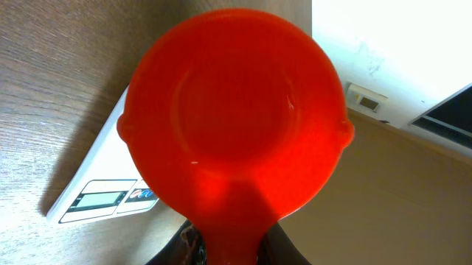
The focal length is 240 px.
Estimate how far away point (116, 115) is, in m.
0.223
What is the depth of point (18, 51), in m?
0.155
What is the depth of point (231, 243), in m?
0.073
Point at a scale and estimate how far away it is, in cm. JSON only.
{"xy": [110, 195], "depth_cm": 26.6}
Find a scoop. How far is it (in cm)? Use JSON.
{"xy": [235, 117], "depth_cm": 8.9}
